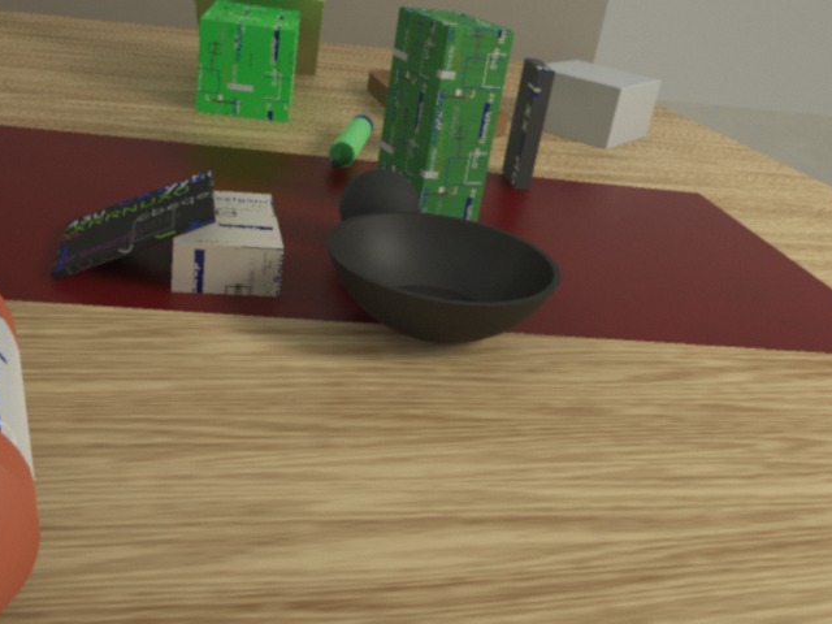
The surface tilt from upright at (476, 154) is 0 deg.
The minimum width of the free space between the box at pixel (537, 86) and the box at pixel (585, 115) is 5.4 inches.
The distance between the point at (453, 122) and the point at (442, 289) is 4.2 inches.
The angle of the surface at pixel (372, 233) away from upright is 26 deg.
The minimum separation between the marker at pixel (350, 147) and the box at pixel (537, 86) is 3.7 inches.
